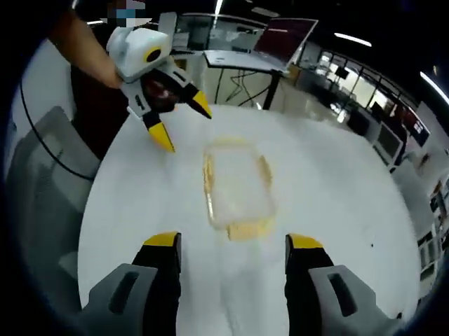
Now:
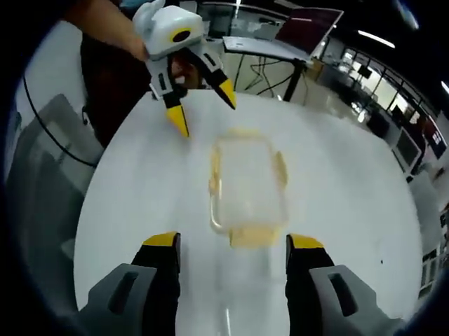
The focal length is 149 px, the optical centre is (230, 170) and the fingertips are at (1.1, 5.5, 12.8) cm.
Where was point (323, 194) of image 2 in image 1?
[307, 190]
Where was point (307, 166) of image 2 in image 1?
[290, 168]
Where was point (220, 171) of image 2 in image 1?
[214, 173]
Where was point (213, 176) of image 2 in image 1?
[207, 178]
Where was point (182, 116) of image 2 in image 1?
[165, 132]
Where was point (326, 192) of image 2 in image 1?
[310, 189]
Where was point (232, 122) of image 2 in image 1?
[217, 132]
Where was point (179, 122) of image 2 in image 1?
[163, 139]
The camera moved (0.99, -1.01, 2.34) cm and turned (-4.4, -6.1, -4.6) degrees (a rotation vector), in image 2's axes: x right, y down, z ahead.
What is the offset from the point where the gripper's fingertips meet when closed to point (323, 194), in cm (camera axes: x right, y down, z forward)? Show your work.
Same point in image 1: (307, 190)
Lens distortion: too large to triangulate
Depth by eye: about 22.9 cm
Right of the camera: about 16.8 cm
Down from the camera: about 4.3 cm
From the fingertips = (right, down, depth) - fingertips = (16.8, 4.3, 22.9) - (1.1, 5.5, 12.8) = (15.7, -1.2, 10.1) cm
Would closing now pinch that exact spot? no
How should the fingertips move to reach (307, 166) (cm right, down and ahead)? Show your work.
Same point in image 1: (290, 168)
Lens distortion: small
Without the rotation = (290, 168) rotated by (4.4, 6.1, 4.6) degrees = (310, 162)
Shift in y = 162 - 166 = -4 px, too small to triangulate
Depth by eye: about 26.0 cm
Right of the camera: about 14.8 cm
Down from the camera: about -0.7 cm
From the fingertips = (right, down, depth) - fingertips = (14.8, -0.7, 26.0) - (1.1, 5.5, 12.8) = (13.7, -6.2, 13.2) cm
Would closing now pinch that exact spot? no
